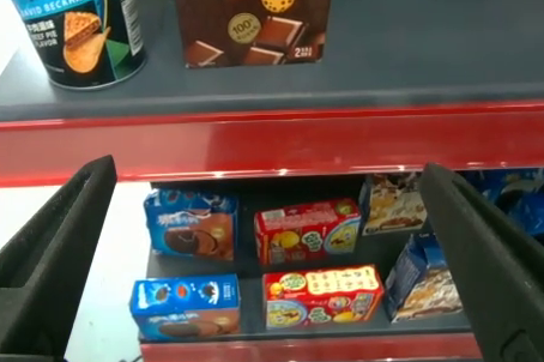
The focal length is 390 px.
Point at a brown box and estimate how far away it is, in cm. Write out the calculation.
Location: (253, 17)
Edges: (180, 21), (326, 21)
Size in the image = 326 - 180 = 146 px
Physical size ~ 8.7 cm
Depth = focal length * physical size / size in the image = 390 * 8.7 / 146 = 23.2 cm
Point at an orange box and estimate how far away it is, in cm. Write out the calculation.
Location: (314, 297)
Edges: (266, 301), (382, 291)
Size in the image = sqrt((382 - 266)**2 + (301 - 291)**2) = 116 px
Physical size ~ 15.3 cm
Depth = focal length * physical size / size in the image = 390 * 15.3 / 116 = 51.4 cm
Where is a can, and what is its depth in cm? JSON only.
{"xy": [77, 8], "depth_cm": 21.7}
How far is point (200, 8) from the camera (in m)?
0.226
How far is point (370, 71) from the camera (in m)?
0.248
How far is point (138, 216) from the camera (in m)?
1.329
